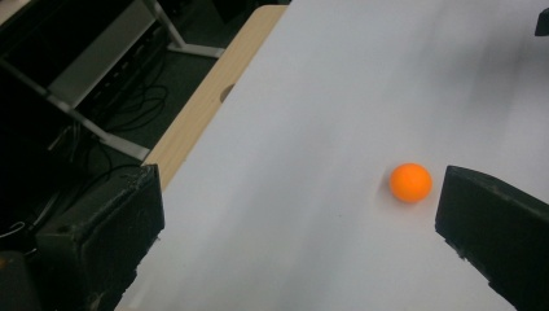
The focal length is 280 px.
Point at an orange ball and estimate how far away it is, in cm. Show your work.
Location: (411, 183)
Endpoints: (390, 183), (431, 183)
Size in pixels = 431 - 390 = 41 px
True size: about 3.9 cm
Depth = focal length * true size / size in pixels = 280 * 3.9 / 41 = 26.6 cm
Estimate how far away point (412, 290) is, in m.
0.26
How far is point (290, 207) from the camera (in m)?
0.34
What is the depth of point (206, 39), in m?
1.81
